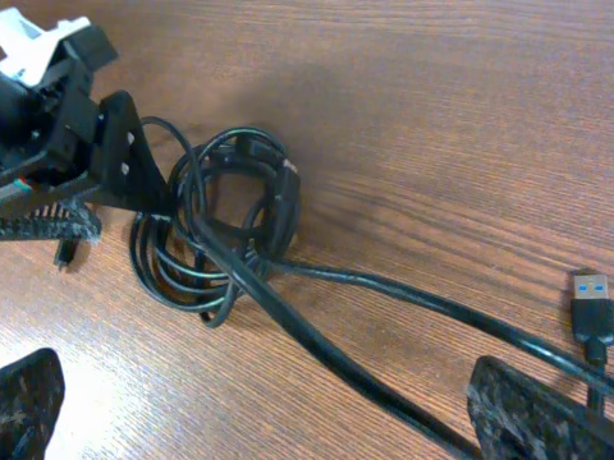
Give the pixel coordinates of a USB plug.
[592, 307]
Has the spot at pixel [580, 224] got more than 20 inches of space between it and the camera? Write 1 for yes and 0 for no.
0
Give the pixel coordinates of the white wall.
This image doesn't seem to have a white wall in it.
